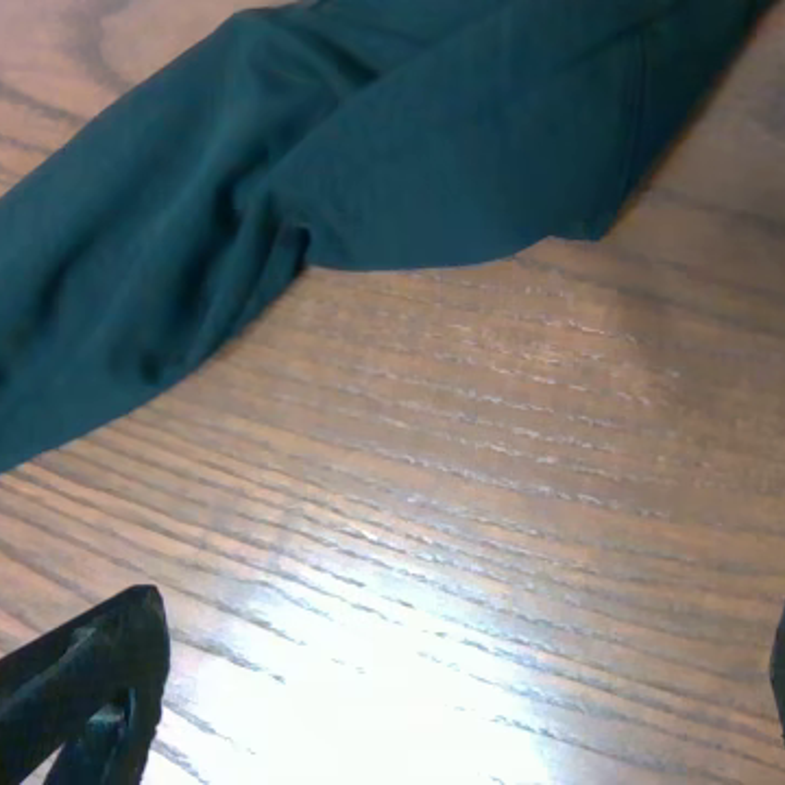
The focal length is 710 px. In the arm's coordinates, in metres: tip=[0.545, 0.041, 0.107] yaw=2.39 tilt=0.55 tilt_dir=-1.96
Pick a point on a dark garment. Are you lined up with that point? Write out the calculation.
Dark garment: at (373, 134)
Where the gripper would land: (555, 543)
Offset right in the picture ≈ -0.054 m
Offset up in the picture ≈ 0.124 m
Picture right, in the arm's axes = (cos(yaw), sin(yaw)) = (cos(2.39), sin(2.39)) = (-0.731, 0.683)
Picture up, in the arm's axes = (-sin(yaw), cos(yaw)) = (-0.683, -0.731)
Move = offset right × picture right + offset up × picture up = -0.054 × (-0.731, 0.683) + 0.124 × (-0.683, -0.731) = (-0.045, -0.128) m
New position = tip + move = (0.545, 0.041) + (-0.045, -0.128) = (0.500, -0.087) m
Distance to move = √((-0.045)² + (-0.128)²) = 0.136 m
Lined up (within 0.02 m)? 0.136 ≥ 0.02, so no
